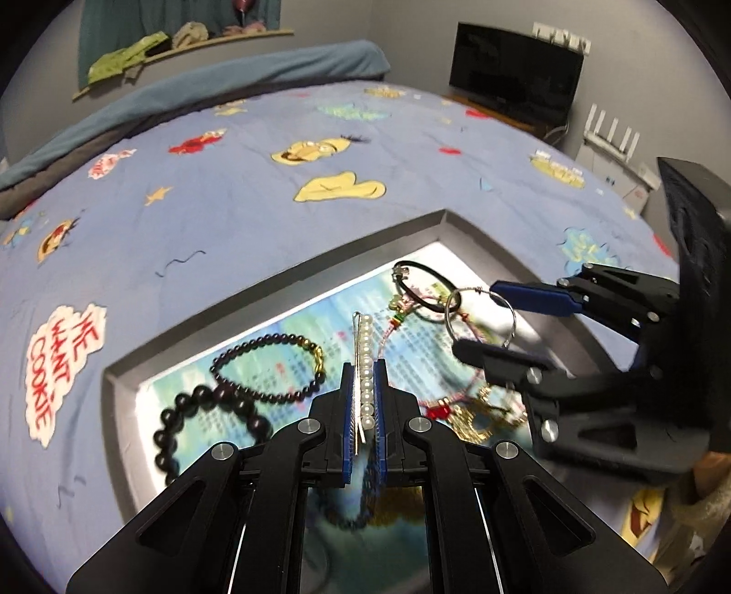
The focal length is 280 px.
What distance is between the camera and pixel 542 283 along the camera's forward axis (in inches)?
6.44

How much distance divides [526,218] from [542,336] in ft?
0.575

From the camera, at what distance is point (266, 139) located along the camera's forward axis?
1.348 feet

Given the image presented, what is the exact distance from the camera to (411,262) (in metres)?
0.222

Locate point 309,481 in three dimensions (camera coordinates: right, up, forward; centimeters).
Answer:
(-1.5, -4.9, 6.4)

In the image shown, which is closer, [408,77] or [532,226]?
[532,226]

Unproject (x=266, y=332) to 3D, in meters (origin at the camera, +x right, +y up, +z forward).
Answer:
(-0.067, -0.020, 0.181)

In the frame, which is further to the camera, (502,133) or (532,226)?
(502,133)

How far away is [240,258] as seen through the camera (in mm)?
223

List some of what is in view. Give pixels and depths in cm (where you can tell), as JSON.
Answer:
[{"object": "TV", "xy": [516, 78]}, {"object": "pearl hair clip", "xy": [364, 366], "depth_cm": 13.1}, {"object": "white router", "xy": [607, 145]}, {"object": "blue cartoon-print bedspread", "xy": [229, 206], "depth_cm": 27.6}, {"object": "grey tray", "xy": [283, 283], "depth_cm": 17.7}]

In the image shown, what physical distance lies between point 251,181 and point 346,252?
0.211 metres

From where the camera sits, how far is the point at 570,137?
2.898 feet

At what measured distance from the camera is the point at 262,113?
0.535 m

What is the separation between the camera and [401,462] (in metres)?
0.068

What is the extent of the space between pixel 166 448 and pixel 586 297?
0.260m

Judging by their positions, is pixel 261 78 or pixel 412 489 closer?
pixel 412 489

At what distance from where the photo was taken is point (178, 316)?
7.23 inches

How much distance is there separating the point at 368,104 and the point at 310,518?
761 millimetres
